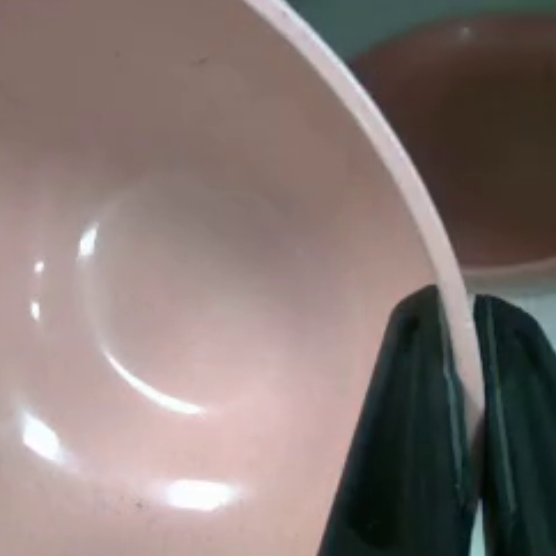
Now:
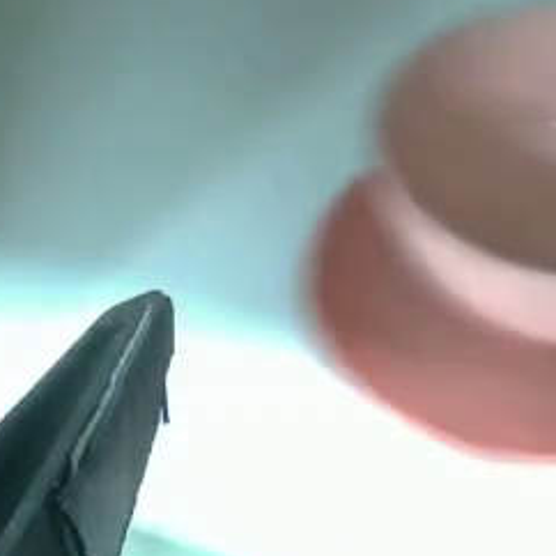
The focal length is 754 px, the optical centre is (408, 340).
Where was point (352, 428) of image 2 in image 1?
hidden
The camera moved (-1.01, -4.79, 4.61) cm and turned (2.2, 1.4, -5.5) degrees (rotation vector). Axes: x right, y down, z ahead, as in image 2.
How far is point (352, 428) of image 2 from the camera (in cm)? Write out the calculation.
In image 1: hidden, so can't triangulate
Depth ≈ 28.5 cm
